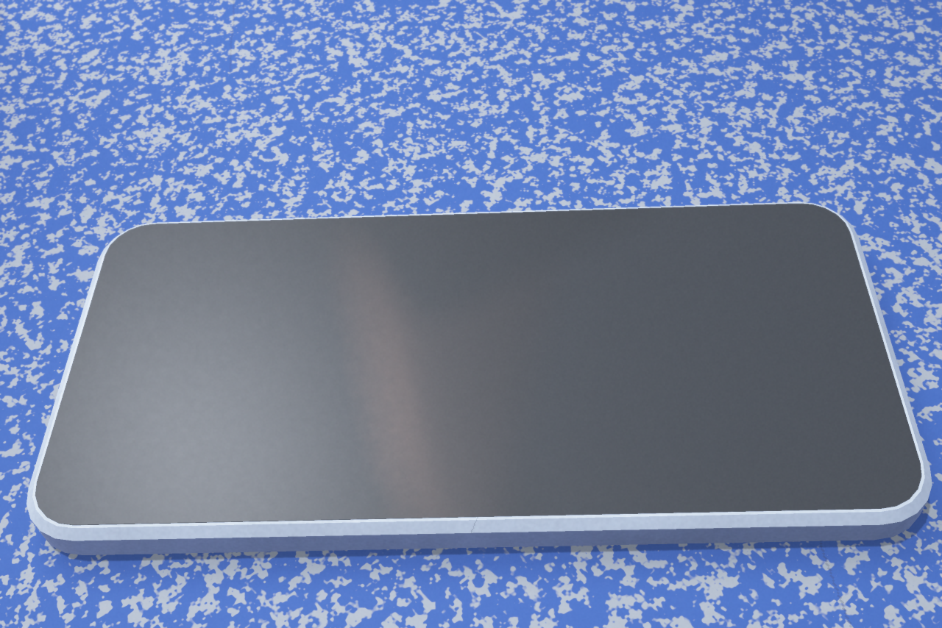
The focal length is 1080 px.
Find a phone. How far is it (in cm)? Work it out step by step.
Location: (480, 385)
Opposite edges: (59, 386), (899, 369)
Size in pixels = √((899 - 59)² + (386 - 369)²) = 840 px
Real size ≈ 14.8 cm
Depth = focal length × real size / size in pixels = 1080 × 14.8 / 840 = 19.0 cm
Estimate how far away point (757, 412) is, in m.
0.183
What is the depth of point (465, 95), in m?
0.253
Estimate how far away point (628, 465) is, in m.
0.178
